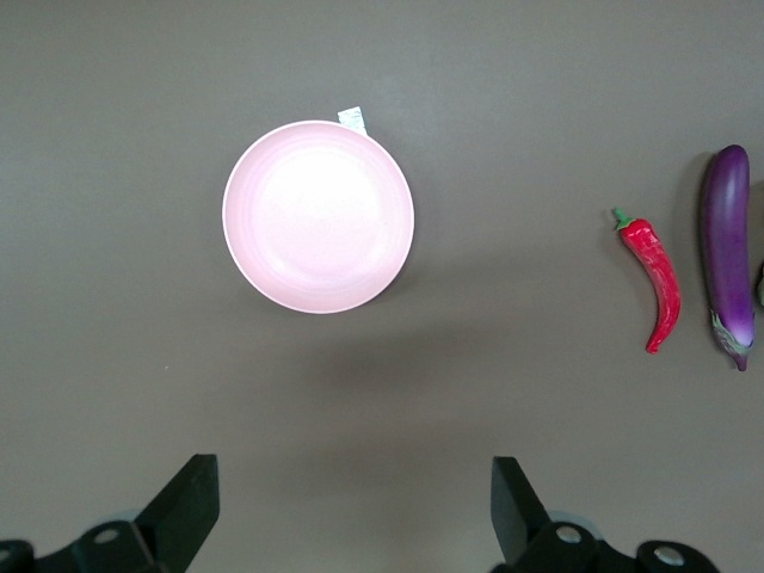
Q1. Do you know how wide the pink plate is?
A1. approximately 195 millimeters

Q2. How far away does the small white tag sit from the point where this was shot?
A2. approximately 479 millimeters

